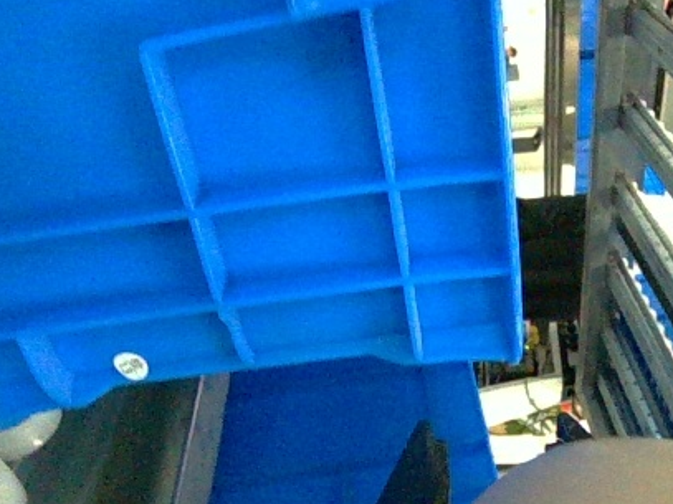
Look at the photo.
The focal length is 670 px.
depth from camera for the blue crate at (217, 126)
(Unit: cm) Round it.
17
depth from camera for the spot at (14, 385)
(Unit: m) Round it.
0.20
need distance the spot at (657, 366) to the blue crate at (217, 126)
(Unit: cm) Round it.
103
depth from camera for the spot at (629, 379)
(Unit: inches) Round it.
45
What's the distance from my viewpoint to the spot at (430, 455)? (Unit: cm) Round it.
9
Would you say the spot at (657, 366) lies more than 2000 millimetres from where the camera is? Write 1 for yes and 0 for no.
0
